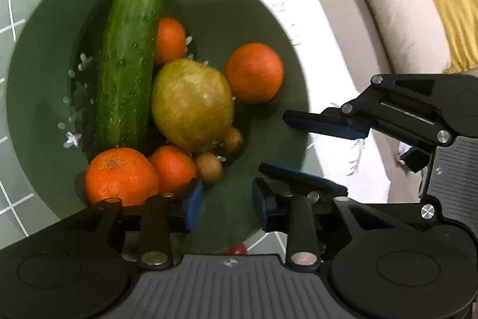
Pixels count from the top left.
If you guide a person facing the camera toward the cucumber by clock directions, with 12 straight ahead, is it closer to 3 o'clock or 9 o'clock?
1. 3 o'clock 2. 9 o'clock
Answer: 1. 3 o'clock
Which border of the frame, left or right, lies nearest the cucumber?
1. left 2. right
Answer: 1. left
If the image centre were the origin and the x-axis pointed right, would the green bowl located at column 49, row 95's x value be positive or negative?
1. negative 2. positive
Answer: 1. negative
